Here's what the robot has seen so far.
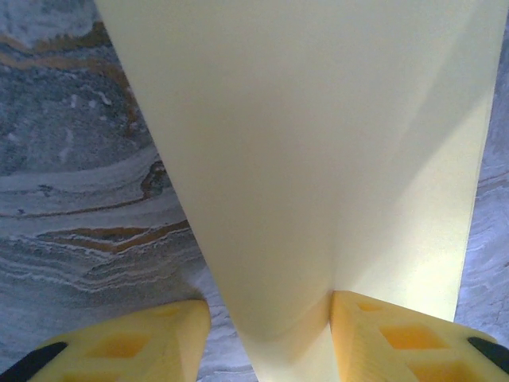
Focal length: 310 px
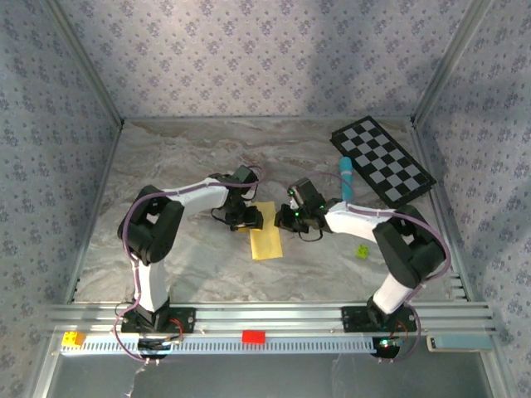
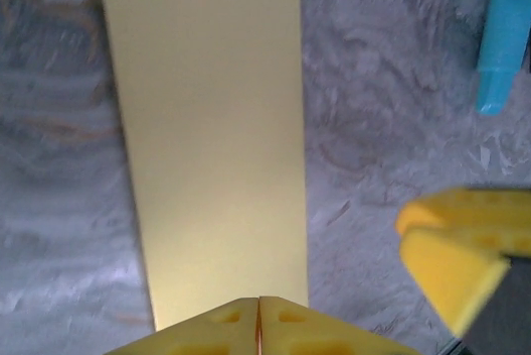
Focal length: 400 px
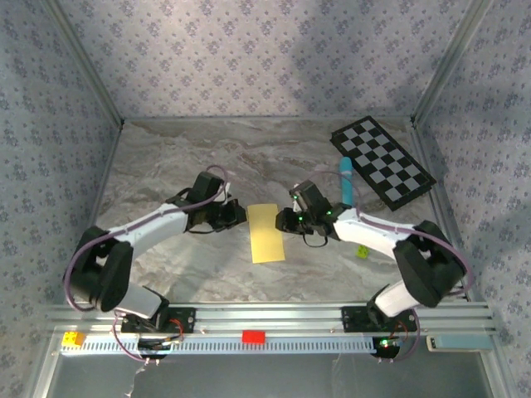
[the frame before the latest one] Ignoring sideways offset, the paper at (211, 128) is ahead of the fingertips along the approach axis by 9.2cm.
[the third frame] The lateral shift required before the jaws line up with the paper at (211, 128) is 1.9cm left.
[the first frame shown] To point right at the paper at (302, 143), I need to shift 0.9cm right and 4.9cm up.
